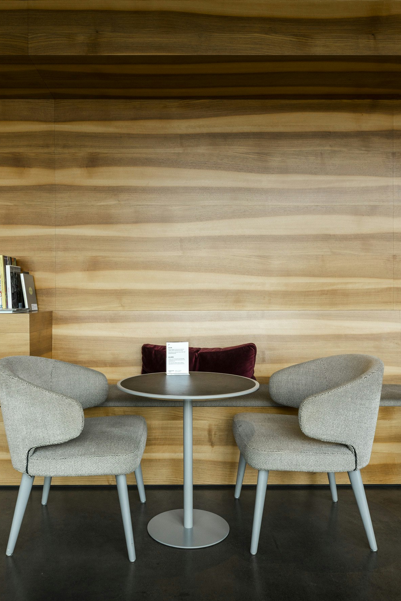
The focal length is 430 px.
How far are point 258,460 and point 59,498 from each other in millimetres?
1384

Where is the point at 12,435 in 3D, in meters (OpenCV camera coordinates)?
(-0.88, 0.63, 2.01)

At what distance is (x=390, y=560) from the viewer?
205 cm

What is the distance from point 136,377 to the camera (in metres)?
2.54

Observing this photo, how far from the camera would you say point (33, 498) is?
269cm

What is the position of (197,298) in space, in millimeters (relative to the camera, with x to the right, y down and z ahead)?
(-25, -15, 3447)

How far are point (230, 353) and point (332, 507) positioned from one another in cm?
114

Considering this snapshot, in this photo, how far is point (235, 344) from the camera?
3373 millimetres

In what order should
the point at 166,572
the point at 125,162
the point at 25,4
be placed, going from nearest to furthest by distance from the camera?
the point at 166,572 < the point at 25,4 < the point at 125,162

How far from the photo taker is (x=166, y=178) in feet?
11.3

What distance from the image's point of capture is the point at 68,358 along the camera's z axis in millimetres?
3369

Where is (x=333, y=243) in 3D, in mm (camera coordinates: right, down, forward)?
(1054, -452, 3458)

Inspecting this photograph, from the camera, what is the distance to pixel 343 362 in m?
2.56

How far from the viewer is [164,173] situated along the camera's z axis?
3.44 metres

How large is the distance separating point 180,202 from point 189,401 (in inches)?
70.8

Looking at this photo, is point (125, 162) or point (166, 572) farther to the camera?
point (125, 162)

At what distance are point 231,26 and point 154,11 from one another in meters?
0.52

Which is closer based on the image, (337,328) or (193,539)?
(193,539)

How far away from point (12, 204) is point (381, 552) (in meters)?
3.37

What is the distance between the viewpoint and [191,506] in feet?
7.40

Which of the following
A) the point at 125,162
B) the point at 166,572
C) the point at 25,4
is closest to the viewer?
the point at 166,572

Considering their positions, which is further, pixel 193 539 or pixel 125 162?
pixel 125 162

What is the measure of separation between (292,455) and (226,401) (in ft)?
2.76
